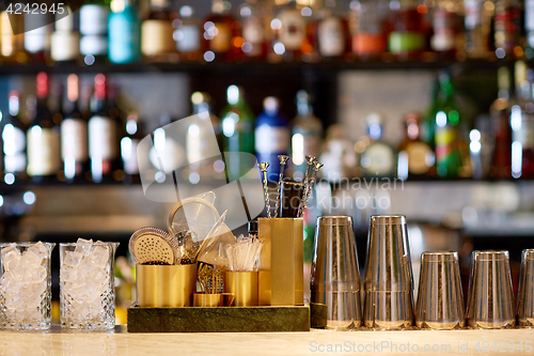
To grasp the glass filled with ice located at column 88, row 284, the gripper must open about 0.08 m.
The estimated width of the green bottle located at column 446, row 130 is 0.07 m.
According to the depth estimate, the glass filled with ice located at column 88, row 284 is 1.23 m from the camera.
